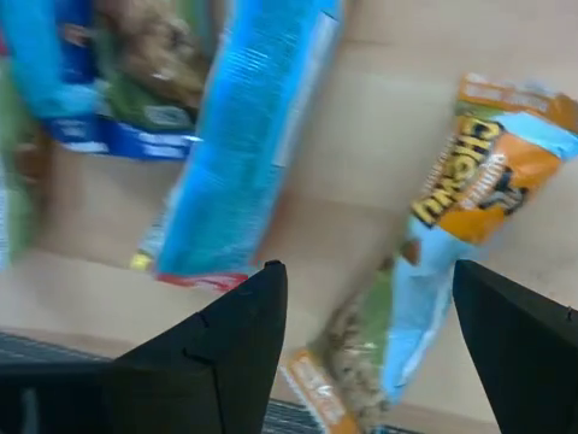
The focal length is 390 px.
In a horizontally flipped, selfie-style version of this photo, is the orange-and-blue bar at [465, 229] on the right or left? Left.
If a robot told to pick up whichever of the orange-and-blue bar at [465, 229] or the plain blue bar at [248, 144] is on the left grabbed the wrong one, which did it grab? The orange-and-blue bar.
